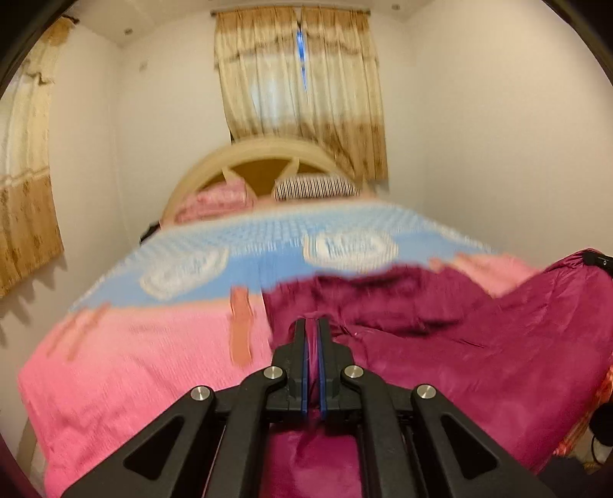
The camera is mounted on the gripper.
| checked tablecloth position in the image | not in the image |
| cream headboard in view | yes |
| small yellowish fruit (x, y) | no small yellowish fruit in view |
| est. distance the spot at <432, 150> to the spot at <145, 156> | 2.68 meters |
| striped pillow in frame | yes |
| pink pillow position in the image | <218, 199> |
